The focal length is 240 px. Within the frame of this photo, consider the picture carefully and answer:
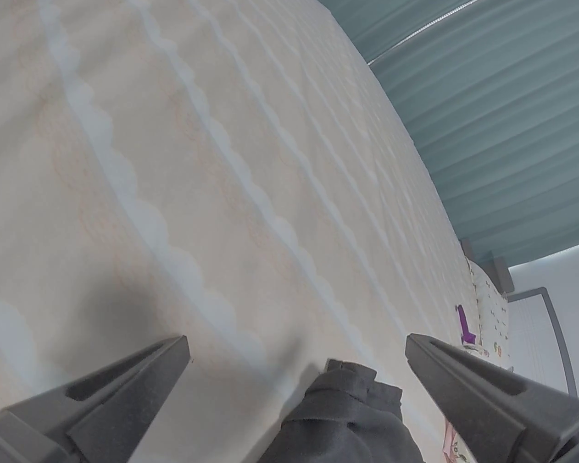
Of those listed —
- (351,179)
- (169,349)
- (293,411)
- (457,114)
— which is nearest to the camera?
(169,349)

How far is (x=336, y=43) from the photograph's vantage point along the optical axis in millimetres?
584

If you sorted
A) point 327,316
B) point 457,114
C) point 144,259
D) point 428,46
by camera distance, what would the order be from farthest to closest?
point 457,114, point 428,46, point 327,316, point 144,259

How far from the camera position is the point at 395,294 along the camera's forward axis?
0.28 m

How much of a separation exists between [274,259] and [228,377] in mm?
77

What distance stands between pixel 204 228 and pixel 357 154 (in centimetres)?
27.9

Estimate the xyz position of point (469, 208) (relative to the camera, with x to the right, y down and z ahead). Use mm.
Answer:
(1186, -147, 1332)

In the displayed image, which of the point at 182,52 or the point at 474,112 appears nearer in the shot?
the point at 182,52

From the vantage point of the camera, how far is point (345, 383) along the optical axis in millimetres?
138

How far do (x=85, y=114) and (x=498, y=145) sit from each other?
1.69 m

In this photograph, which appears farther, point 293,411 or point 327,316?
point 327,316

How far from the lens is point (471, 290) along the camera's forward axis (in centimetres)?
95.4

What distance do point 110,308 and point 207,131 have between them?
4.75 inches

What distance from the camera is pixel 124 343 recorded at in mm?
82

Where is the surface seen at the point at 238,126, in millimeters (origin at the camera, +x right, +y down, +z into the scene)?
(-39, -81, 172)

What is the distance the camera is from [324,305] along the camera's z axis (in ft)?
0.59

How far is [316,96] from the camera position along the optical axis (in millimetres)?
300

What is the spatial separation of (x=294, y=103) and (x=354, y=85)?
36.0 cm

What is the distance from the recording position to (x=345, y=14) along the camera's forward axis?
1044 mm

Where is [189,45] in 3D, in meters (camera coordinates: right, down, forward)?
(-0.083, -0.151, 0.154)

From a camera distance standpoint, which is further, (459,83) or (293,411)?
(459,83)

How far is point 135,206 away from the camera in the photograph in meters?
0.10
